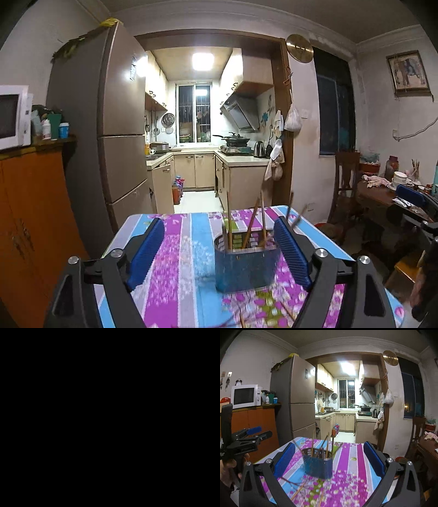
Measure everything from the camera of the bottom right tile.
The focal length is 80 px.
How far is the spot at pixel <272, 388> from where the picture was taken? Answer in inches. Reply in plain English.
From the look of it, the spot at pixel <272, 388> is 42.4 inches from the camera.
Could you estimate how far the spot at pixel <301, 376> is from the camera? Answer in inches. Reply in plain English.
From the lens, the spot at pixel <301, 376> is about 40.3 inches away.
Let me know the depth of the spot at pixel <318, 437>. Answer in inches. Reply in plain English.
The estimated depth of the spot at pixel <318, 437> from the camera is 78.2 inches.
Please verify whether the lens is less than 78 inches from the spot at pixel <268, 446>.
Yes.
Range to the spot at pixel <324, 467>? Answer in inches. Reply in plain English.
The depth at the spot at pixel <324, 467> is 12.4 inches.
